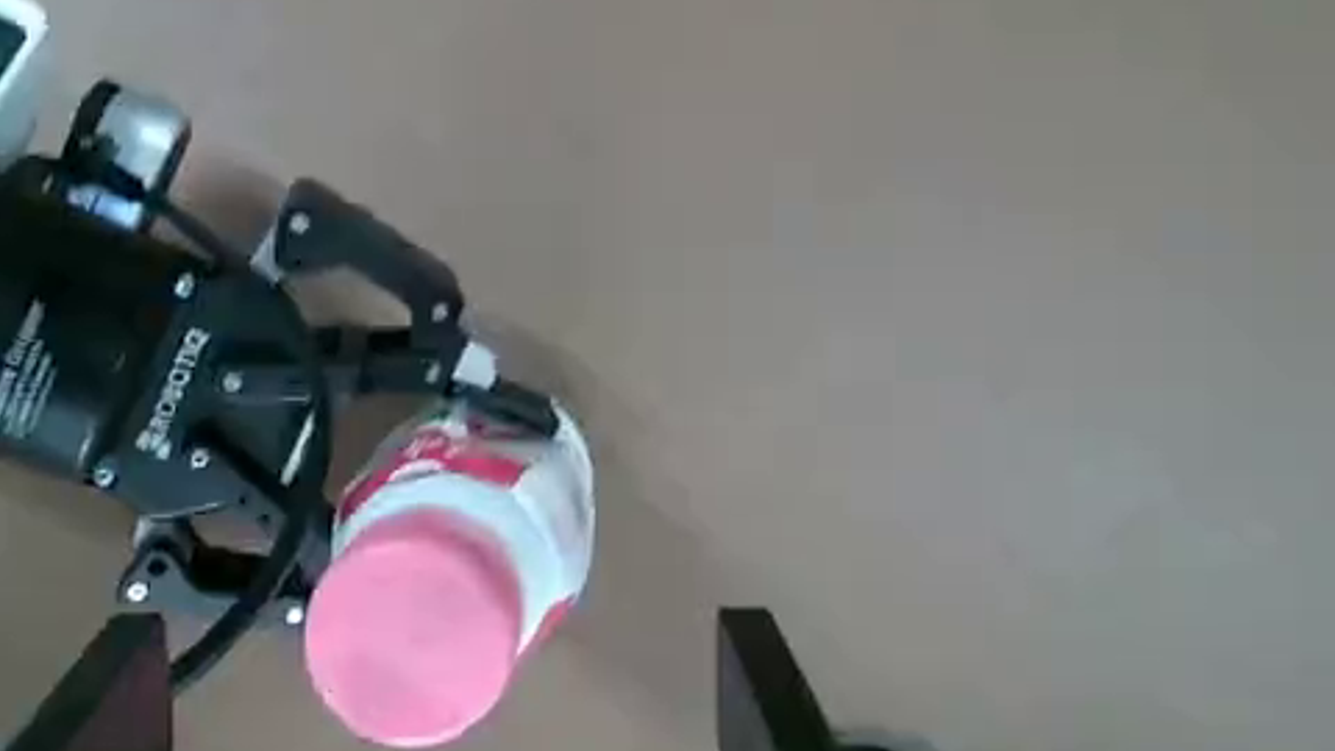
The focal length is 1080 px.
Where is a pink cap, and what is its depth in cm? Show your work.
Location: (415, 610)
Endpoints: (334, 712), (499, 547)
Size in pixels = sqrt((499 - 334)**2 + (712 - 547)**2) = 233 px
Actual size ~ 4.9 cm
Depth = focal length * actual size / size in pixels = 1080 * 4.9 / 233 = 22.7 cm
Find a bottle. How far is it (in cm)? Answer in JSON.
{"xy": [460, 566], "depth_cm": 22.6}
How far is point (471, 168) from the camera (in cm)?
41.7
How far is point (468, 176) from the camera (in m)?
0.416
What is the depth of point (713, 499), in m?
0.399
